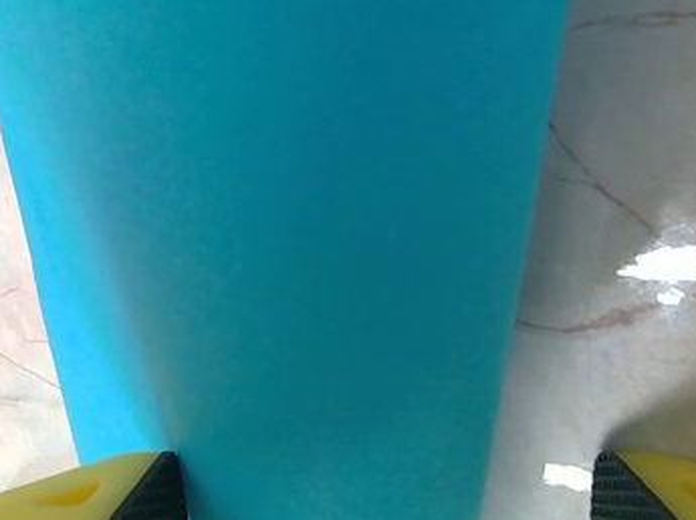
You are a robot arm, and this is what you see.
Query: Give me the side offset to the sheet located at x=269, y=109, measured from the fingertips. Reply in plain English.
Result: Seen from the wrist camera, the sheet located at x=269, y=109 is offset from the fingertips by 0.5 in left.
